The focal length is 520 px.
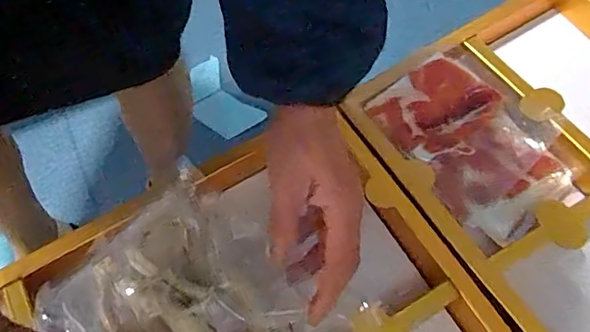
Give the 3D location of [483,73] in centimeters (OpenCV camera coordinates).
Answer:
(18.4, -9.1, 49.6)

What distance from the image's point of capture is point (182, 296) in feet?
1.212

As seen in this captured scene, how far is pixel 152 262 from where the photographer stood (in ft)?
1.277

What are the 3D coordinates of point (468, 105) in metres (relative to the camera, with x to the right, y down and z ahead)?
(0.164, -0.058, 0.484)

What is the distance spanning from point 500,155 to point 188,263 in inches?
11.62

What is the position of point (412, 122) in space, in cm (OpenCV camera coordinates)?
(10.8, -4.0, 47.1)

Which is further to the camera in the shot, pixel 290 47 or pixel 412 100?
pixel 412 100

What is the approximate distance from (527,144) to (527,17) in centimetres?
23.3

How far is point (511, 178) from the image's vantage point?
471 millimetres

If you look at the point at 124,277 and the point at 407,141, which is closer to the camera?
the point at 124,277

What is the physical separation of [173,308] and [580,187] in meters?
0.370

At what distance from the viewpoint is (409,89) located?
48.3 cm

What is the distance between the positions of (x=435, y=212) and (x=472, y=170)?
66 millimetres

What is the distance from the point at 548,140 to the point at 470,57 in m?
0.107

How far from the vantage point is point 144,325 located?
0.367m

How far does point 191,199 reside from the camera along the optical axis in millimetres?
424

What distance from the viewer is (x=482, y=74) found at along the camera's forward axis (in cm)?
49.6

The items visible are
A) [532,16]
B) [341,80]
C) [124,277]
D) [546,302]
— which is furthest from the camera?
[532,16]

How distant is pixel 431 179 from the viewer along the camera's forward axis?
0.452 m

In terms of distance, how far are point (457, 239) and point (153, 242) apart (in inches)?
9.54

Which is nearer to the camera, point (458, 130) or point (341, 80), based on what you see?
point (341, 80)

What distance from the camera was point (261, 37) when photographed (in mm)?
345

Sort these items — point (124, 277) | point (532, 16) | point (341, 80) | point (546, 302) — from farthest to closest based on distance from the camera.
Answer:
point (532, 16), point (546, 302), point (124, 277), point (341, 80)
